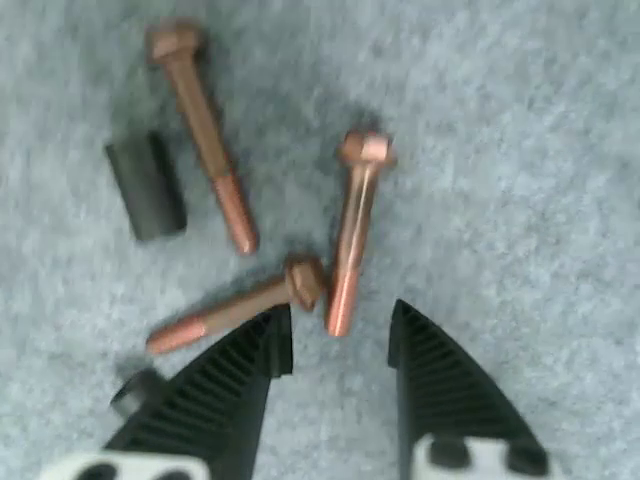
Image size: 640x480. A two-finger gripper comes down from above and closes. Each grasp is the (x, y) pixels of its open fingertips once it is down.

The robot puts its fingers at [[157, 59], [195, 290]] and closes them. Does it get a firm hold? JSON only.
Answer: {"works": false, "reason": "blocked"}

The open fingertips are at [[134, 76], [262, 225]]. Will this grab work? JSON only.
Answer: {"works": false, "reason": "slips"}

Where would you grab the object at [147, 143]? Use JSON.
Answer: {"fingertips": [[102, 196], [208, 172]]}

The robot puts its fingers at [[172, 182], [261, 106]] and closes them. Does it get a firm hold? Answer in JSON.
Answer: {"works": false, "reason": "blocked"}

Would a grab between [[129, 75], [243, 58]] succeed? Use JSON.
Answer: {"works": true}

